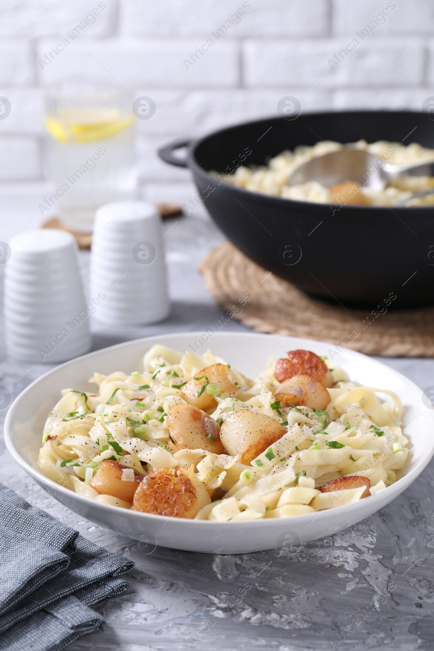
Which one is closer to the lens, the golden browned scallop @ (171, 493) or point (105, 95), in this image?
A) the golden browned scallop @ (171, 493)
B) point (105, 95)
A

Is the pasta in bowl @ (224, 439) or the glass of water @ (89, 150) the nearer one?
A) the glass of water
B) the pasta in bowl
B

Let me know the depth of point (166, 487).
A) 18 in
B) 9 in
A

